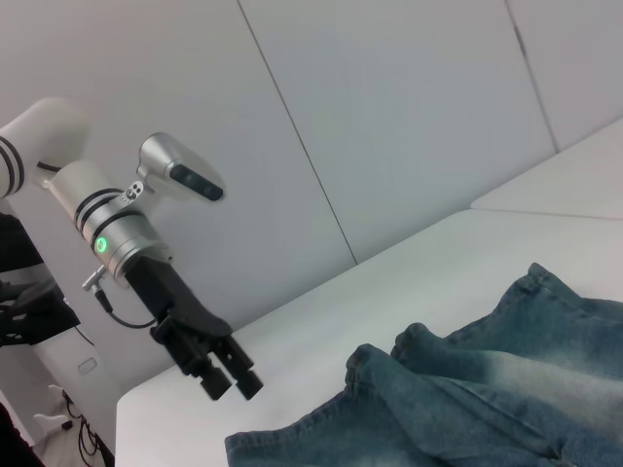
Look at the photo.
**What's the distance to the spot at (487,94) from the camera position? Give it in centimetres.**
94.5 centimeters.

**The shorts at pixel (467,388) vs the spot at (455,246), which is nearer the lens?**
The shorts at pixel (467,388).

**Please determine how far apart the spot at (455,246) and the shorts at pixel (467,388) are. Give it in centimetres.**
39.8 centimeters.

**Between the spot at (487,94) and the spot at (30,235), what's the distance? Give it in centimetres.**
71.0 centimeters.

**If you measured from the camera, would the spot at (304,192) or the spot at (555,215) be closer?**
The spot at (555,215).

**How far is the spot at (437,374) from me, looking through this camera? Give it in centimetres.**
50.0 centimeters.

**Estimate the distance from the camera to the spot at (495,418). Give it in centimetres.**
38.4 centimeters.

